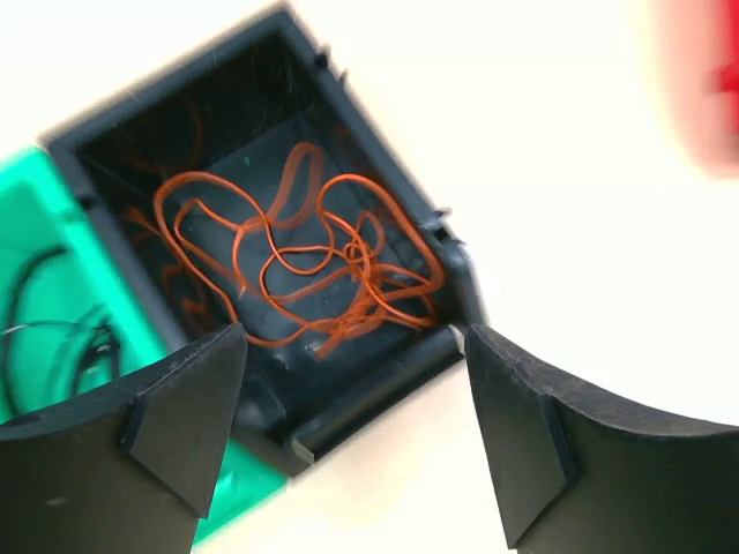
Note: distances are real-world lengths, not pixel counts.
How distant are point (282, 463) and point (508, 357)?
0.445ft

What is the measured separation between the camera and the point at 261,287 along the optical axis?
0.25 metres

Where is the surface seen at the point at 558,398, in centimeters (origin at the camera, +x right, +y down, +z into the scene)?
(3.4, 2.1, 8.2)

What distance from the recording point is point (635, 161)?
0.887ft

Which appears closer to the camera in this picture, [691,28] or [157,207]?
[157,207]

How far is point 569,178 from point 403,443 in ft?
0.60

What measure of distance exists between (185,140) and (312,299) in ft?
0.34

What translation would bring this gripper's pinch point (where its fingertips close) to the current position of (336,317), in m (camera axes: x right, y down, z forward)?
(-0.014, 0.003, 0.101)

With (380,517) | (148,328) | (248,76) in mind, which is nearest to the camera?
(148,328)

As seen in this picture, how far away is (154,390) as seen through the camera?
8.9 cm

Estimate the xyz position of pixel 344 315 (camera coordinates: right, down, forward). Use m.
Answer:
(-0.016, 0.018, 0.251)

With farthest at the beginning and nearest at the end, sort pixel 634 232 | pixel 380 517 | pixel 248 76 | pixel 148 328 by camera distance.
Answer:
pixel 634 232
pixel 380 517
pixel 248 76
pixel 148 328

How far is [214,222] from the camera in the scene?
0.25m

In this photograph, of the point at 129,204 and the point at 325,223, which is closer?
the point at 129,204

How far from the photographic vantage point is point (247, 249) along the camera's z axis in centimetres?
25.3

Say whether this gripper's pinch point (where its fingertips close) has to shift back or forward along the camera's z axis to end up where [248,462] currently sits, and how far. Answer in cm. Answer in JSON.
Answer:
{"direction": "forward", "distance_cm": 4.3}

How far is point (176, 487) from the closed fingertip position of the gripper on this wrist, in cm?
7.0

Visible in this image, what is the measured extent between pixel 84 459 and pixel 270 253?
193mm

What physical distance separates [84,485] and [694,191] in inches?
12.71

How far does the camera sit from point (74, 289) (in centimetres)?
24.9

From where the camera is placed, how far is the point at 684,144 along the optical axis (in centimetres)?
27.2

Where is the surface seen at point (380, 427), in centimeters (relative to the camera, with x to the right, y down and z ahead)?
(0.4, 7.9, 24.9)

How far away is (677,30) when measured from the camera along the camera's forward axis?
0.923 ft

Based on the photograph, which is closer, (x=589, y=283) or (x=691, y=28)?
(x=589, y=283)

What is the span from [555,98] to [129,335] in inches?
10.45

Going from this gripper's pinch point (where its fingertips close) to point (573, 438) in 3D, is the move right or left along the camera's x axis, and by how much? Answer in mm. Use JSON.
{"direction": "right", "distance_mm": 37}

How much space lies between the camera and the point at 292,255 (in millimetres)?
254
